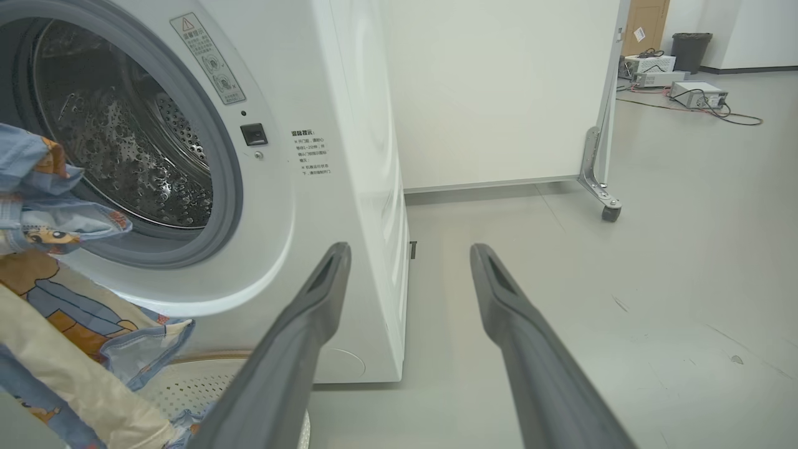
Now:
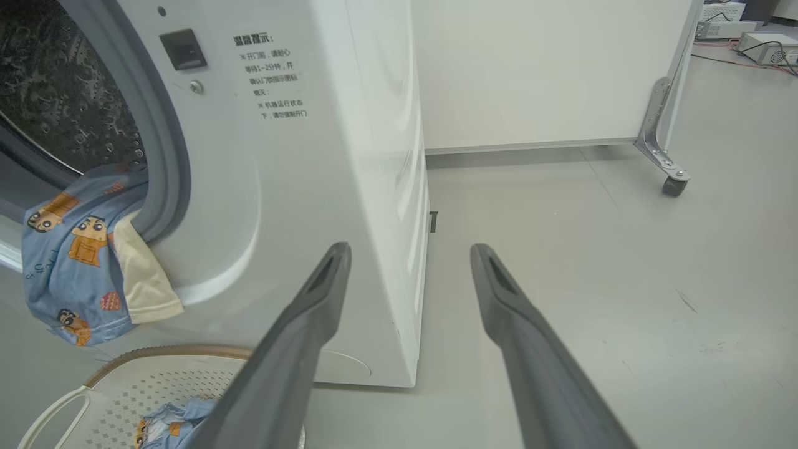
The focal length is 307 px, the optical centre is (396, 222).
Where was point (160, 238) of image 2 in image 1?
[208, 258]
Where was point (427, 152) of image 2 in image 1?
[406, 191]
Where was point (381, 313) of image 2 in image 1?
[374, 310]
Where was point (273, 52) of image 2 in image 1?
[313, 139]
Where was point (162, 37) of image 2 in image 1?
[241, 127]
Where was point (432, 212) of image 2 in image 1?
[412, 242]
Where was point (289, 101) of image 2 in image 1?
[320, 165]
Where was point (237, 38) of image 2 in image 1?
[293, 132]
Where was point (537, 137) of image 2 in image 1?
[497, 176]
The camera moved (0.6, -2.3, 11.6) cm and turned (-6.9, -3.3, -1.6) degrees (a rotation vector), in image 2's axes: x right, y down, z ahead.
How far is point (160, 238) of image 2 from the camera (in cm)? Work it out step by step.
In image 1: (208, 258)
Lens distortion: small
Without the rotation = (208, 258) rotated by (6.9, 3.3, 1.6) degrees = (232, 215)
Disparity in x = 232 - 160 = 72 px
Pixels from centre = 232 - 396 = -164 px
Depth = (focal length · move right - pixels from centre · move ahead) / disparity = (307 · 0.6 - (-164) · 11.6) / 72 = (184.2 - (-1902.4)) / 72 = 2086.6 / 72 = 29.0 cm
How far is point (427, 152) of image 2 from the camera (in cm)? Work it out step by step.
In image 1: (406, 191)
Lens distortion: small
Without the rotation = (406, 191) rotated by (6.9, 3.3, 1.6) degrees = (426, 153)
Disparity in x = 426 - 427 = -1 px, too small to triangulate
Depth by eye ≈ 83.6 cm
